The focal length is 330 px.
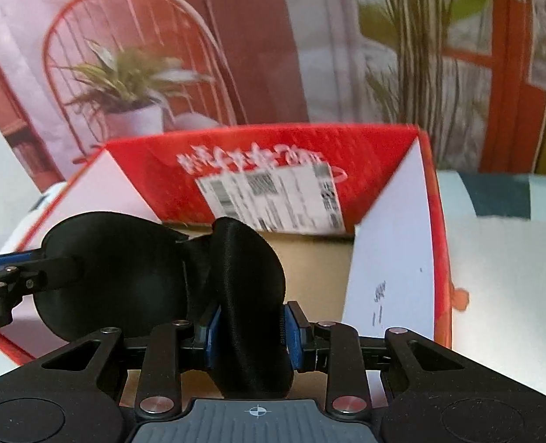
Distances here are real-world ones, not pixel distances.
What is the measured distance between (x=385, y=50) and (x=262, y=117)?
0.759 ft

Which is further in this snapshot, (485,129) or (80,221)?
(485,129)

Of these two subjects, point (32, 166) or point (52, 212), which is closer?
point (52, 212)

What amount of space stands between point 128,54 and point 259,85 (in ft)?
0.775

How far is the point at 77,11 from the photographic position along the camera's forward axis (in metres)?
0.403

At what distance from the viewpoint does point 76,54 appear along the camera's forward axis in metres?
0.472

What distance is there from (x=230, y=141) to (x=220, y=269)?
0.513 ft

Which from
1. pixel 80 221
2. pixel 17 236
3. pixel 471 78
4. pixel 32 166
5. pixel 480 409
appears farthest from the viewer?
pixel 32 166

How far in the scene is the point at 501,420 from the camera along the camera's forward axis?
4.2 centimetres

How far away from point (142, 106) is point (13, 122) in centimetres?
44.3

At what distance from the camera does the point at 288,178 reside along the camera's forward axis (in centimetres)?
27.5

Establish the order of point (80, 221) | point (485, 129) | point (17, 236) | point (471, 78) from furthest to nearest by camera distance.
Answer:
1. point (17, 236)
2. point (485, 129)
3. point (471, 78)
4. point (80, 221)

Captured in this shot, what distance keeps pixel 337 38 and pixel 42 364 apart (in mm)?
461

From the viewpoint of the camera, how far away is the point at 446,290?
0.415ft

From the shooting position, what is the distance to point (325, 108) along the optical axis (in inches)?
18.94

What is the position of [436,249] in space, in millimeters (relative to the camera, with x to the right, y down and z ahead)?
(79, 13, 143)

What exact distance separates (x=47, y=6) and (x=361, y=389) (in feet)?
2.278

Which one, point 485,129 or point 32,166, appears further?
point 32,166

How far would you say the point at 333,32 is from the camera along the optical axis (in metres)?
0.385

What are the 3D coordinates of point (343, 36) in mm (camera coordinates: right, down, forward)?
(99, -252, 387)

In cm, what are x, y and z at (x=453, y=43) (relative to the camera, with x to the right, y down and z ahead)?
(24.3, -23.7, 33.9)

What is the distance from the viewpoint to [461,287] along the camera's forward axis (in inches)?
9.98

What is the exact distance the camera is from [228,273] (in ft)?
0.438
